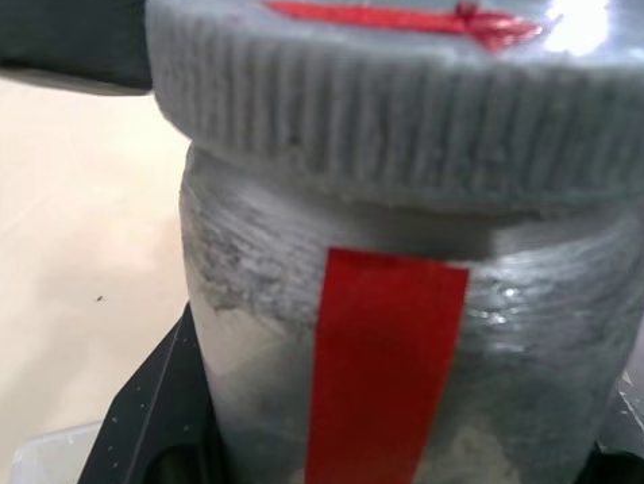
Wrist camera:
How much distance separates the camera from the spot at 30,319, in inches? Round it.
About 11 inches from the camera.

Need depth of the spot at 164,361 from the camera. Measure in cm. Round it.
It's roughly 7 centimeters from the lens.

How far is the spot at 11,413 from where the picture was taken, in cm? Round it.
Roughly 24 centimeters from the viewpoint.

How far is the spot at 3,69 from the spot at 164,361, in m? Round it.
0.04 meters

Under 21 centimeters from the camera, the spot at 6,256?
no

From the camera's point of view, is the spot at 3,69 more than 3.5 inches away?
no

